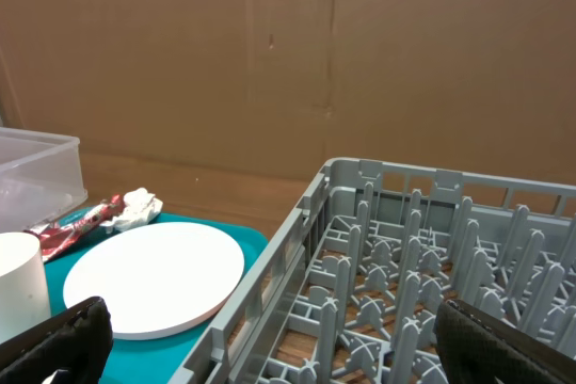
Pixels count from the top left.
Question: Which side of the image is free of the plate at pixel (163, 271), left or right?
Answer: right

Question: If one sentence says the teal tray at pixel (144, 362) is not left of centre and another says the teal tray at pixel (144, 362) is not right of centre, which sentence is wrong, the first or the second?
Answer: the first

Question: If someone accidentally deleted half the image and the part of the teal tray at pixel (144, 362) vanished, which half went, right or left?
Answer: left

